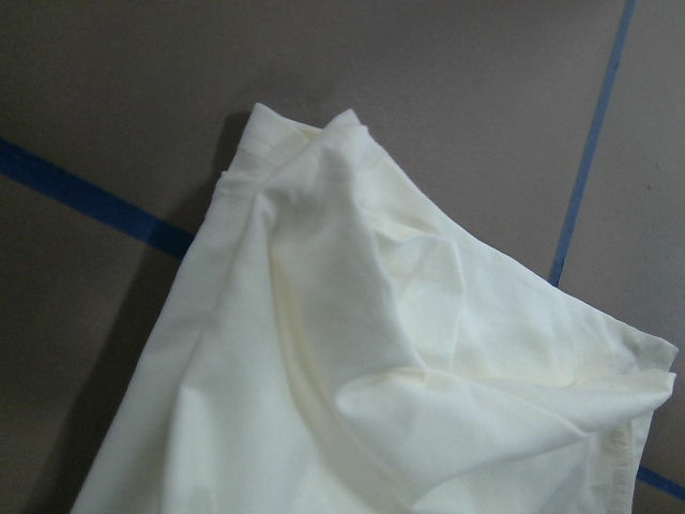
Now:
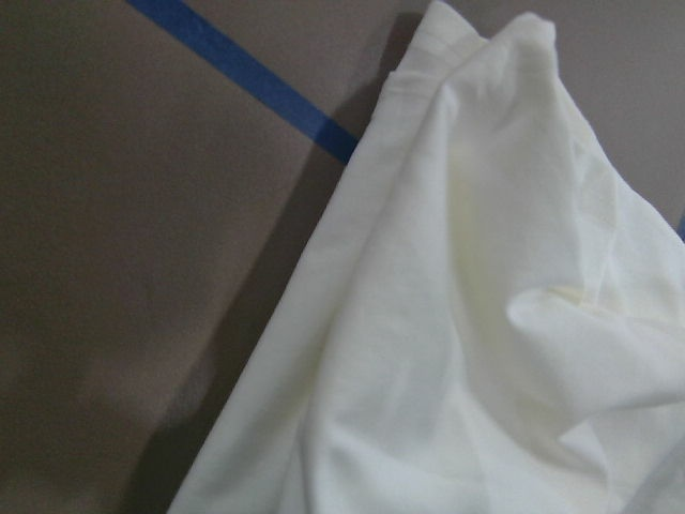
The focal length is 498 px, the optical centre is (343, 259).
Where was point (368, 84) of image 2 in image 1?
[202, 182]
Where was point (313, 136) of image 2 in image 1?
[146, 240]
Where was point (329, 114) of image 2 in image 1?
[161, 217]
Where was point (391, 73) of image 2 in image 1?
[223, 173]
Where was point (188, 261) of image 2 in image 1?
[19, 376]
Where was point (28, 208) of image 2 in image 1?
out of view
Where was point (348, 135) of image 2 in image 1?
[184, 234]
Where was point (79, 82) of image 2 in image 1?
out of view
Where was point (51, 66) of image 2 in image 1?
out of view
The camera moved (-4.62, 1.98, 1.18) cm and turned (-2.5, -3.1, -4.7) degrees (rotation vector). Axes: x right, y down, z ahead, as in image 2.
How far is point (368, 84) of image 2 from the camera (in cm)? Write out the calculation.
Same point in image 1: (202, 182)
Lens distortion: small
With the camera's turn undone = (202, 182) rotated by (2.5, 3.1, 4.7) degrees = (237, 151)
Parallax in x = 237 − 368 = -131 px
Pixels from centre = 237 − 343 = -106 px
Depth = (focal length × move right − pixels from centre × move ahead) / parallax = (498 × (-4.62) − (-106) × 1.18) / (-131) = (-2300.76 − (-125.08)) / (-131) = -2175.68 / (-131) = 16.6 cm
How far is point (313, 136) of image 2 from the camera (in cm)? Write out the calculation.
Same point in image 1: (146, 240)
Lens distortion: small
With the camera's turn undone = (146, 240) rotated by (2.5, 3.1, 4.7) degrees = (179, 204)
Parallax in x = 179 − 313 = -134 px
Pixels from centre = 179 − 343 = -164 px
Depth = (focal length × move right − pixels from centre × move ahead) / parallax = (498 × (-4.62) − (-164) × 1.18) / (-134) = (-2300.76 − (-193.52)) / (-134) = -2107.24 / (-134) = 15.7 cm
